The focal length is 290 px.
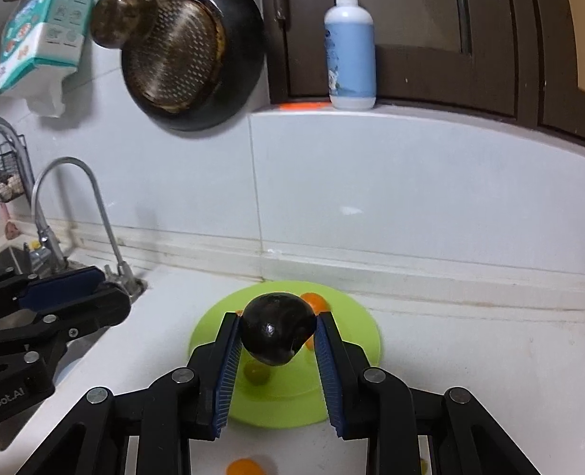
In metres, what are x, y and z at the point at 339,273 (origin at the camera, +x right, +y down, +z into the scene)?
(0.067, 0.051, 0.409)

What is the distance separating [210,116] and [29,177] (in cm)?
45.4

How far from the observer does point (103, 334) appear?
34.2cm

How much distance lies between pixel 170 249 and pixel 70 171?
31.5 cm

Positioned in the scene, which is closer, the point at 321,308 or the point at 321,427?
the point at 321,427

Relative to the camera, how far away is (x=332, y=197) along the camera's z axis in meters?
0.374

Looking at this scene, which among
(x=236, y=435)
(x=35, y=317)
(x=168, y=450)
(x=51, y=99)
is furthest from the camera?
(x=51, y=99)

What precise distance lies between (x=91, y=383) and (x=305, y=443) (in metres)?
0.266

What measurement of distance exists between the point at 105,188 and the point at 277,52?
15.80 inches

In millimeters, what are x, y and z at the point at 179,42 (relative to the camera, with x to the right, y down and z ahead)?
(-131, -234, 273)

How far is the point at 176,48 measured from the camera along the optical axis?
278mm

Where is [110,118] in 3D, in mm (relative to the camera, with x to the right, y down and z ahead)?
(-309, -207, 400)

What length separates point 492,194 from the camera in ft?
1.005

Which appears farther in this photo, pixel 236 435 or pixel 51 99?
pixel 51 99

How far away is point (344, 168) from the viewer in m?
0.351

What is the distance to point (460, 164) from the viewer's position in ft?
0.996

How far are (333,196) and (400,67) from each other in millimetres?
206

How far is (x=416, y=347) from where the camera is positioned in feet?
1.041

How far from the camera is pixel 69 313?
108mm

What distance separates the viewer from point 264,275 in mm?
447

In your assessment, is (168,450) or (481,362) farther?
(481,362)

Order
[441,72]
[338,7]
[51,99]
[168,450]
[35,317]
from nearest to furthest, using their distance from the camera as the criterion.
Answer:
1. [168,450]
2. [35,317]
3. [338,7]
4. [441,72]
5. [51,99]

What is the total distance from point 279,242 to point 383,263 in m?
0.154
